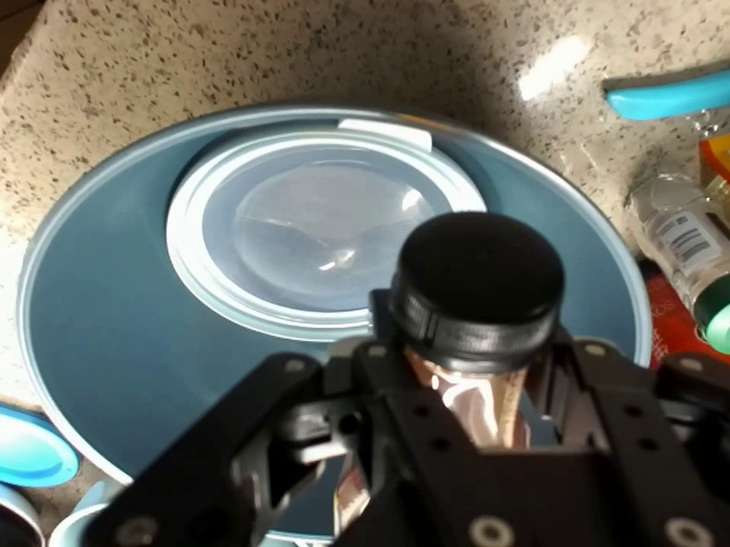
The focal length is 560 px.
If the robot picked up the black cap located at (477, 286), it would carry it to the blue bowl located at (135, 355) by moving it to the left in the frame.
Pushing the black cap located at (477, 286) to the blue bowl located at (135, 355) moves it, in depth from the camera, farther
